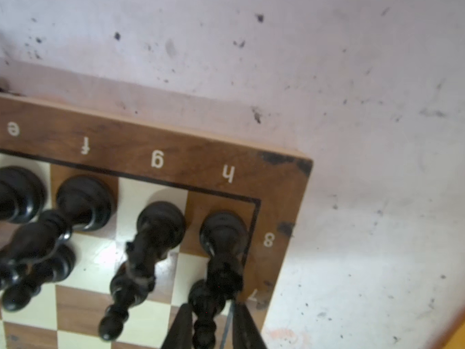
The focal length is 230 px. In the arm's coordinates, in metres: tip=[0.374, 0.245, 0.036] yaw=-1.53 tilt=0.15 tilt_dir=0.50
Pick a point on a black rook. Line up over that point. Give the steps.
Black rook: at (222, 230)
Where the gripper would land: (212, 277)
Offset right in the picture ≈ 0.005 m
Offset up in the picture ≈ 0.039 m
Picture right, in the arm's axes = (cos(yaw), sin(yaw)) = (cos(-1.53), sin(-1.53)) = (0.041, -0.999)
Picture up, in the arm's axes = (-sin(yaw), cos(yaw)) = (0.999, 0.041)
Move = offset right × picture right + offset up × picture up = 0.005 × (0.041, -0.999) + 0.039 × (0.999, 0.041) = (0.039, -0.003) m
Goal = tip + move = (0.374, 0.245) + (0.039, -0.003) = (0.413, 0.242) m
Length of the move = √(0.039² + (-0.003)²) = 0.039 m
Lined up to begin with (within 0.02 m)? 0.039 ≥ 0.02, so no
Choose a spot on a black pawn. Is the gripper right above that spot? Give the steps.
Black pawn: at (202, 325)
Where the gripper would land: (212, 277)
Offset right in the picture ≈ -0.002 m
Offset up in the picture ≈ 0.012 m, after correcting for the viewing angle (in raw pixels, the point is below the landing spot)
Picture right, in the arm's axes = (cos(yaw), sin(yaw)) = (cos(-1.53), sin(-1.53)) = (0.041, -0.999)
Picture up, in the arm's axes = (-sin(yaw), cos(yaw)) = (0.999, 0.041)
Move = offset right × picture right + offset up × picture up = -0.002 × (0.041, -0.999) + 0.012 × (0.999, 0.041) = (0.012, 0.002) m
Goal = tip + move = (0.374, 0.245) + (0.012, 0.002) = (0.386, 0.247) m
Length of the move = √(0.012² + 0.002²) = 0.012 m
Lined up (within 0.02 m)? 0.012 < 0.02, so yes
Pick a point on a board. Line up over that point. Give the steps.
Board: at (110, 138)
Where the gripper would land: (212, 277)
Offset right in the picture ≈ -0.034 m
Offset up in the picture ≈ 0.066 m
Picture right, in the arm's axes = (cos(yaw), sin(yaw)) = (cos(-1.53), sin(-1.53)) = (0.041, -0.999)
Picture up, in the arm's axes = (-sin(yaw), cos(yaw)) = (0.999, 0.041)
Move = offset right × picture right + offset up × picture up = -0.034 × (0.041, -0.999) + 0.066 × (0.999, 0.041) = (0.065, 0.037) m
Goal = tip + move = (0.374, 0.245) + (0.065, 0.037) = (0.439, 0.282) m
Length of the move = √(0.065² + 0.037²) = 0.075 m
Lined up to begin with (within 0.02 m)? 0.075 ≥ 0.02, so no
